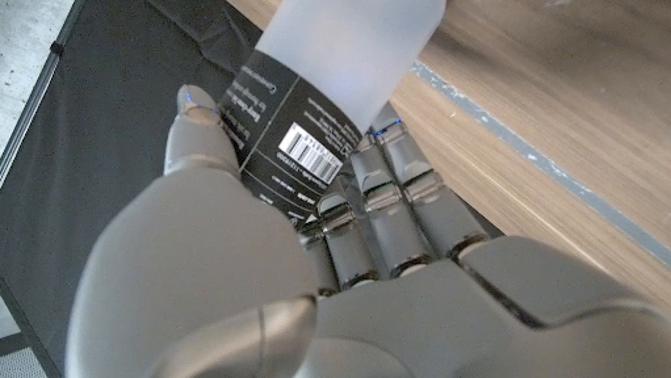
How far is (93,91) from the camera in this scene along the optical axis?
2.249ft

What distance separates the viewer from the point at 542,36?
0.121 meters

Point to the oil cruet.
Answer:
(330,74)

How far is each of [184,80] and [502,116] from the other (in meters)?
0.616

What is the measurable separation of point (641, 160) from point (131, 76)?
0.819m

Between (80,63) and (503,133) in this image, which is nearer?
(503,133)

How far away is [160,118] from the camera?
0.618 meters

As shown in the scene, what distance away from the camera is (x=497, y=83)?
16.7 centimetres

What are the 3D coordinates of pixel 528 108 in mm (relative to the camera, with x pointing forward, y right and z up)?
(164, 103, 39)

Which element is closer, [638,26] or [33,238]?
[638,26]

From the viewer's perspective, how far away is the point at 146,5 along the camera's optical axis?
66.3 centimetres

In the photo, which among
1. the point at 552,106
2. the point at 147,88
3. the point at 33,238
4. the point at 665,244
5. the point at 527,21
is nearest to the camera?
the point at 527,21

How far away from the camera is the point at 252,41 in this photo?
0.568m

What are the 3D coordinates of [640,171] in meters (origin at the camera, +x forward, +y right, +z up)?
(0.141, 0.139, 0.007)

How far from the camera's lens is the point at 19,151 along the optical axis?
748 mm

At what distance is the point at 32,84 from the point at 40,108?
3.86 inches

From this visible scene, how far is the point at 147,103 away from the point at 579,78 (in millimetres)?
733

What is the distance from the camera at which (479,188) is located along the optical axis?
1.137 feet
